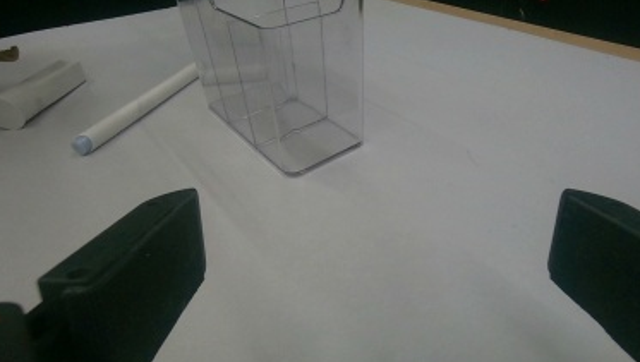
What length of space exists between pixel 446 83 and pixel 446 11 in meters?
0.29

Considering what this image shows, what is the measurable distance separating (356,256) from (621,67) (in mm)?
317

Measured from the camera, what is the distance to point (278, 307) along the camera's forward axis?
154 mm

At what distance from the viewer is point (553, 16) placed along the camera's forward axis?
1.80 m

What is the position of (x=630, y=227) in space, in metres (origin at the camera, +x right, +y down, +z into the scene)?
(0.055, 0.008, 0.064)

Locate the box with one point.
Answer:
(283, 67)

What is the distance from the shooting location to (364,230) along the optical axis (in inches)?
7.25

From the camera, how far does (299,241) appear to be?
18.2 centimetres

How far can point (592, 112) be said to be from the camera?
258mm

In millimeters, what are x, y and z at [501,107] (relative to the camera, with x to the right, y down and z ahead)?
(136, -55, 272)

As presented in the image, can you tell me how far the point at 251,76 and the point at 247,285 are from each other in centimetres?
10.4

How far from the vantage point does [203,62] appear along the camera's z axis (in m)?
0.25

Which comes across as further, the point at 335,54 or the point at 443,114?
the point at 443,114

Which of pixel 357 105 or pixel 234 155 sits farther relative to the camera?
pixel 234 155

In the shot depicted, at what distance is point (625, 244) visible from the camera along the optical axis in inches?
2.53

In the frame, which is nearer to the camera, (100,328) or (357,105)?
(100,328)

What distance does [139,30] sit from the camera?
473mm

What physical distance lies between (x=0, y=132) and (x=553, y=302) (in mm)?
370
